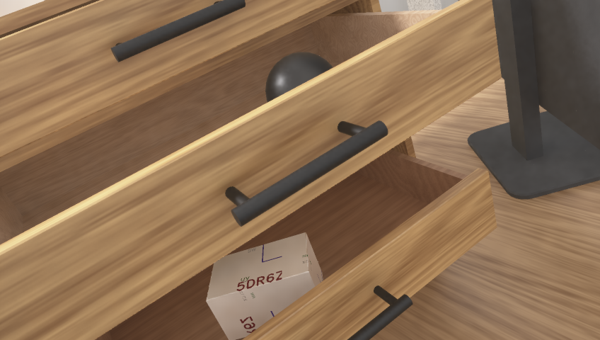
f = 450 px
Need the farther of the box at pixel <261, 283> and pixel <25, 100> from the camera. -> Probably the box at pixel <261, 283>.
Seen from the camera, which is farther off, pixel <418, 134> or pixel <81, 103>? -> That's pixel <418, 134>.
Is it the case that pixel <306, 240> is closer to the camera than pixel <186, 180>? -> No.
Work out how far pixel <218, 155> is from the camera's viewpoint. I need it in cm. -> Close to 26.8cm.
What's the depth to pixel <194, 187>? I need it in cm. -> Depth: 26.5cm.
